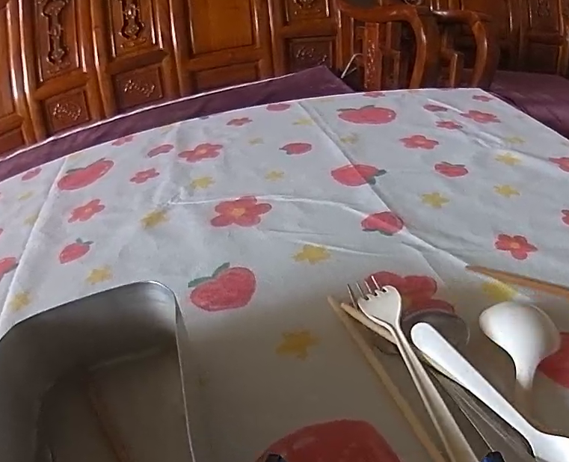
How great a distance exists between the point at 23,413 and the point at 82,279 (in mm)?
147

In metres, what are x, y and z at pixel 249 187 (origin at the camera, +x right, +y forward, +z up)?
(-0.036, 0.461, 0.044)

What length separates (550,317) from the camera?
270mm

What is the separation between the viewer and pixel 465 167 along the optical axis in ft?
1.53

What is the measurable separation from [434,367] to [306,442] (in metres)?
0.08

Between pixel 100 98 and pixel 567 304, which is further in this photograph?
pixel 100 98

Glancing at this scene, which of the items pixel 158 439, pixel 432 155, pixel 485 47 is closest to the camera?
pixel 158 439

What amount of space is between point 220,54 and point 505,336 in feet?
3.91

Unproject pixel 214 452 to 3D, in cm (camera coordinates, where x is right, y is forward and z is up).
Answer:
(-4.0, 21.7, -11.1)

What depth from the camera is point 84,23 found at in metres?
1.13

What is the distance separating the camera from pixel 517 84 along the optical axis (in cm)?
112.8

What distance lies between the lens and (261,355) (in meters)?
0.27

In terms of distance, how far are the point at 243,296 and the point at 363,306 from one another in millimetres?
93

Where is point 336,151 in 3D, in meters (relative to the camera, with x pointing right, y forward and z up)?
(0.056, 0.516, 0.091)

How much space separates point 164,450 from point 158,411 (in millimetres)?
28

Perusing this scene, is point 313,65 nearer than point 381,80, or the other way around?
point 381,80

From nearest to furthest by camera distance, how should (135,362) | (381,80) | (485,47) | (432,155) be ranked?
(135,362), (432,155), (485,47), (381,80)

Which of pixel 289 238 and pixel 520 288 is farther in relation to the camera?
pixel 289 238

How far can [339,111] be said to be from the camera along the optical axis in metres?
0.64

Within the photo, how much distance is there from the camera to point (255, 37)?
123.4 cm

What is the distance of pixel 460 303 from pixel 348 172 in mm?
215

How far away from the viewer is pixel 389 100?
67.4cm

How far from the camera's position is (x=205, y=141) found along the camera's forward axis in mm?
588
